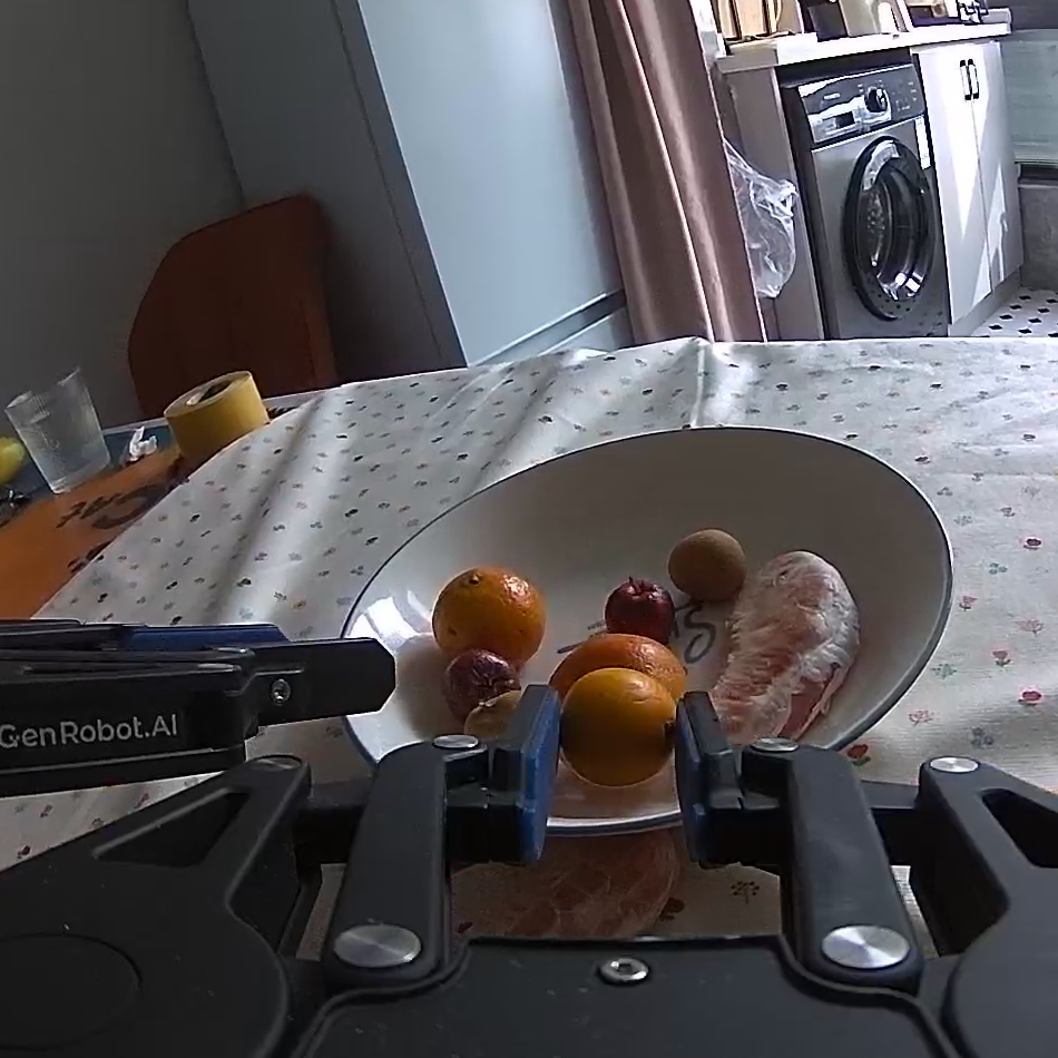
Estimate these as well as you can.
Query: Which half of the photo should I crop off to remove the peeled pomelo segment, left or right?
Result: Right.
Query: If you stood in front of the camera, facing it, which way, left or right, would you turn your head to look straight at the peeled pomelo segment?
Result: Left.
